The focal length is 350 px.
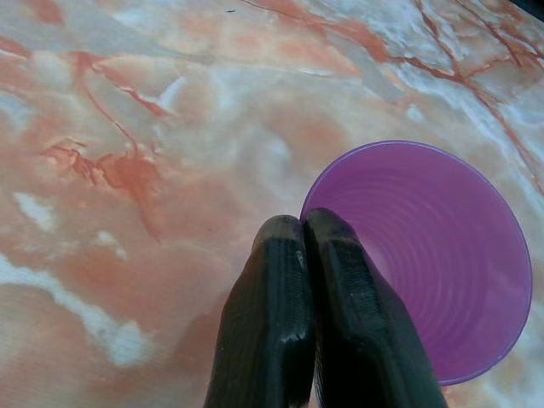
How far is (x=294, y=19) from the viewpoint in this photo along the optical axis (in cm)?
30.3

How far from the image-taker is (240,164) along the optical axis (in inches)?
8.03

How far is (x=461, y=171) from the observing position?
0.430 feet

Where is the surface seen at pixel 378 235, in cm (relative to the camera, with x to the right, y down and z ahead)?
(5.2, 1.5, 16.5)

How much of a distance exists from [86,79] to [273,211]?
132 mm

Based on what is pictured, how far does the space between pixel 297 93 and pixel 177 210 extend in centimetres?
13.3

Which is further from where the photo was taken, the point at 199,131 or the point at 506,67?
the point at 506,67

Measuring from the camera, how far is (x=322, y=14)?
32.6 centimetres

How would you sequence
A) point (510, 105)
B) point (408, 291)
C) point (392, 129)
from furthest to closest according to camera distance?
point (510, 105) → point (392, 129) → point (408, 291)

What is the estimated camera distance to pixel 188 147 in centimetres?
19.8

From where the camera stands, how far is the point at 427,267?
15.0 cm

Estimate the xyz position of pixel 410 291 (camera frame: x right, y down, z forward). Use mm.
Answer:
(63, 40, 155)

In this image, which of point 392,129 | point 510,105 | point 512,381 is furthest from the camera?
point 510,105

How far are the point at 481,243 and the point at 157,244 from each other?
140 millimetres

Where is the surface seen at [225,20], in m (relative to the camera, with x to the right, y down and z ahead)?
(-0.037, -0.146, 0.268)

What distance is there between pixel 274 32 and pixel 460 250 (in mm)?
230

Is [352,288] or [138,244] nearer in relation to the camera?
[352,288]

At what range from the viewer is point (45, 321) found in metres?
0.14

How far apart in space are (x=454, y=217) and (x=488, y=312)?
3.8cm

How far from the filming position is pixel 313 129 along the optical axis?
24.0 centimetres

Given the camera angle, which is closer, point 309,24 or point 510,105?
point 309,24

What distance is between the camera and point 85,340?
13.6 cm

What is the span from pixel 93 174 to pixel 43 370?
0.09 meters
